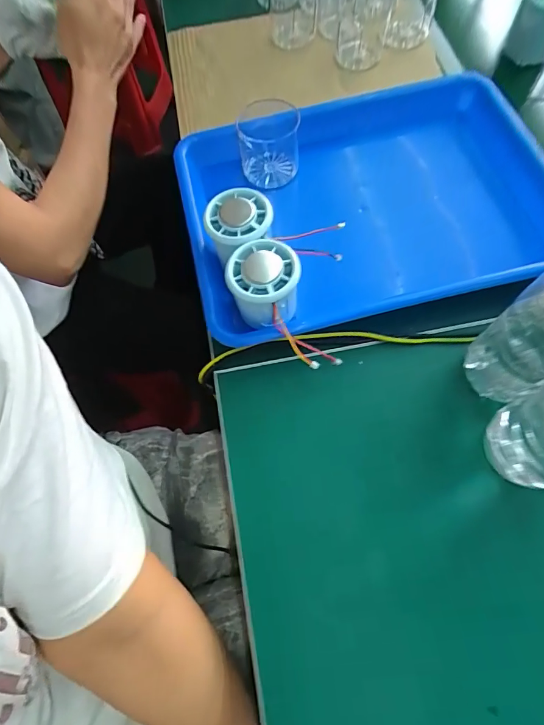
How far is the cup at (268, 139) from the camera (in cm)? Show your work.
Endpoints: (267, 99), (267, 190)
Physical size ≈ 9.0 cm
Size in the image = 190 − 99 = 91 px
Focal length ≈ 390 px
Depth = focal length × physical size ÷ size in the image = 390 × 9.0 ÷ 91 = 38.6 cm
